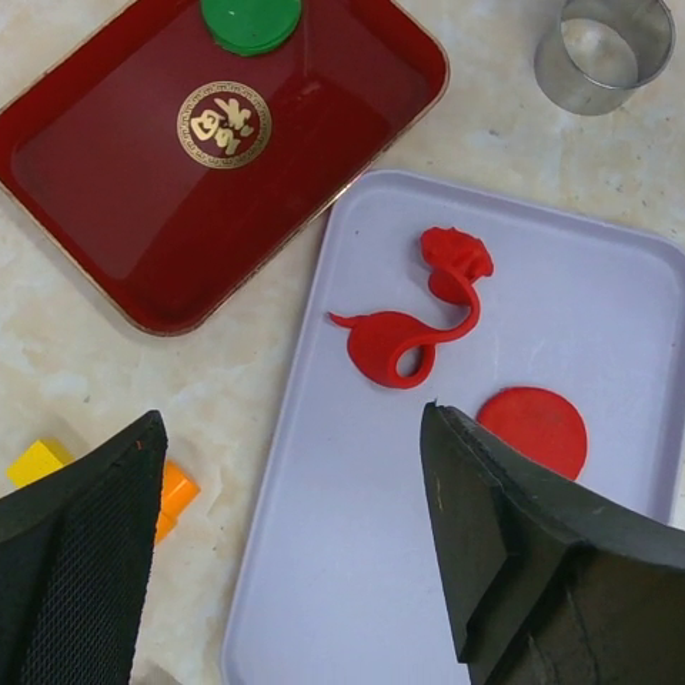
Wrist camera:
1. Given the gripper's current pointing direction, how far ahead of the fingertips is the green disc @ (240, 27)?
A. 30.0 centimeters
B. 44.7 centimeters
A
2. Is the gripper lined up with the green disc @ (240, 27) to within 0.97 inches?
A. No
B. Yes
A
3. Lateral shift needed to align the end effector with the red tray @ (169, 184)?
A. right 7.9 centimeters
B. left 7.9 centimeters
B
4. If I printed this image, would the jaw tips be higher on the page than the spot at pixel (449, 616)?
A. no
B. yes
B
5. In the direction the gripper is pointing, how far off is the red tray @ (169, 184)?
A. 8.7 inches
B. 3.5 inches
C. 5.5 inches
A
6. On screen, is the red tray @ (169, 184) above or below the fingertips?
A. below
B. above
B
